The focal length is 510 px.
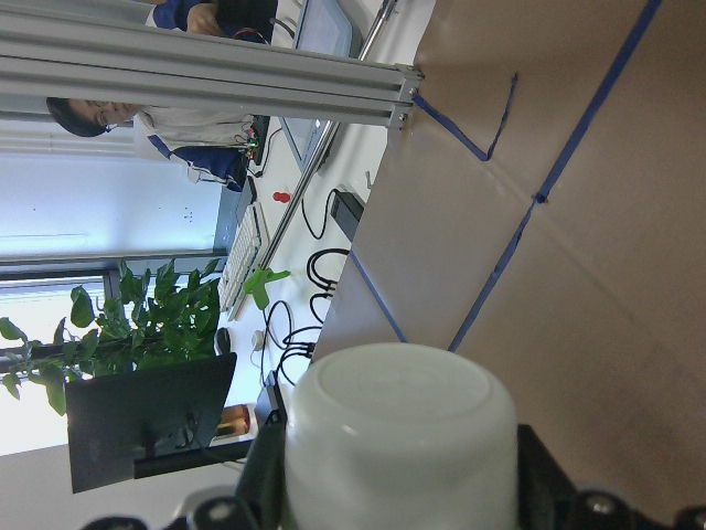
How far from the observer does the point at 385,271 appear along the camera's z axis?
26.10 inches

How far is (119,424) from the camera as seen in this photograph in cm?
105.4

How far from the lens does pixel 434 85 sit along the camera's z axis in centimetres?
55.4

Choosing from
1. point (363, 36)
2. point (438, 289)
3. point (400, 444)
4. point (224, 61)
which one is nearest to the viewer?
point (400, 444)

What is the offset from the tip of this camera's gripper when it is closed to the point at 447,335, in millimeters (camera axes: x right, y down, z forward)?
(89, 19, 400)

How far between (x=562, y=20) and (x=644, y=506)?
378 mm

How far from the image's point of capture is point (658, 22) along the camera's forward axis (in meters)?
0.346

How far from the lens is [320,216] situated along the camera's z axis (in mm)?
991

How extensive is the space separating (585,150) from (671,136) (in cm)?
6.6

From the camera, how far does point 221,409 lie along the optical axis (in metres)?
1.176

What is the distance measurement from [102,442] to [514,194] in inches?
39.76

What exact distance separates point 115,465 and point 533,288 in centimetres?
109.0

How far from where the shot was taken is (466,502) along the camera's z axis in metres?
0.112

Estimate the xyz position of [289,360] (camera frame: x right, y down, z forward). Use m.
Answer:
(-0.137, 0.200, 1.073)

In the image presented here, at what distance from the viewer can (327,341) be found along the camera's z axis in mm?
826

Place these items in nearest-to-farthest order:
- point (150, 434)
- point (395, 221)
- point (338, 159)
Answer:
point (395, 221)
point (338, 159)
point (150, 434)

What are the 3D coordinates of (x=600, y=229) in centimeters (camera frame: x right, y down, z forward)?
(18.8, -2.7, 39.3)

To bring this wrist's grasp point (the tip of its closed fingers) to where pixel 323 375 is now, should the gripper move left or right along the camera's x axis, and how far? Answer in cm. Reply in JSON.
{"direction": "left", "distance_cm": 2.0}

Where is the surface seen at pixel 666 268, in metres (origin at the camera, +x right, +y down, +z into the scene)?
(0.213, 0.003, 0.351)

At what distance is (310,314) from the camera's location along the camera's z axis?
1.063m

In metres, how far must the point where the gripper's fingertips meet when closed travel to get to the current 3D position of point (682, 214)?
0.288

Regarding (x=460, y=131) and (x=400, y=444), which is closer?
(x=400, y=444)

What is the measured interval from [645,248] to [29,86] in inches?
19.32

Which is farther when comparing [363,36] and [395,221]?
[363,36]

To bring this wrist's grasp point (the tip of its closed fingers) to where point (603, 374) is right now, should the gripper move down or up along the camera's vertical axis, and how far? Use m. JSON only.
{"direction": "down", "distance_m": 0.027}

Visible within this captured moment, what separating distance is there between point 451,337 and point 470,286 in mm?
65

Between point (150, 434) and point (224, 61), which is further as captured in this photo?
point (150, 434)
